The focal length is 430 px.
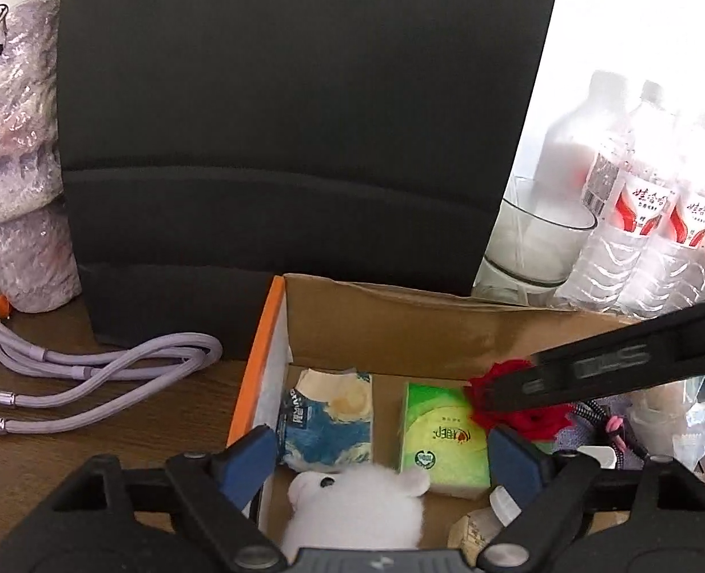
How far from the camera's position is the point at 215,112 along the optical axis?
195 millimetres

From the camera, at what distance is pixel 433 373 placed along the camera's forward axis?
26.6 centimetres

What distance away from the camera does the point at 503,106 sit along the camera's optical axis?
183 mm

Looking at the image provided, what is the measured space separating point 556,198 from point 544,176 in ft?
0.07

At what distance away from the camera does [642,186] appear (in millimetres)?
262

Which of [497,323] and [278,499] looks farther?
[497,323]

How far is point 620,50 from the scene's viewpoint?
247 millimetres

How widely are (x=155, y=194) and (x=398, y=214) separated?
135 mm

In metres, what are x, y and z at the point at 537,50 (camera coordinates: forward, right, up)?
(0.164, 0.083, 0.113)

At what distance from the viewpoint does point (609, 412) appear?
0.24 meters

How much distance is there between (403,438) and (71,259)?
0.914 feet

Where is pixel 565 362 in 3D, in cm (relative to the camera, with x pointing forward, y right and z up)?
(13.5, 7.5, -2.6)

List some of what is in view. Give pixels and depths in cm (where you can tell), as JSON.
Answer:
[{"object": "brown table", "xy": [118, 468]}, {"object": "white plush", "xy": [357, 508], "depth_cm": 15.5}, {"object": "black bag", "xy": [294, 133], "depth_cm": 20.1}, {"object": "blue packet", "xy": [328, 419], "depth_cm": 22.0}]

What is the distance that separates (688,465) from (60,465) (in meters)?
0.39

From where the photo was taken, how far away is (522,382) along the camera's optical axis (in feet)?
0.50

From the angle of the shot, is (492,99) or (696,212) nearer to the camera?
(492,99)

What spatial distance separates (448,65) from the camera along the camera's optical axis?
0.18 m

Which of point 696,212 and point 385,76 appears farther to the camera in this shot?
point 696,212
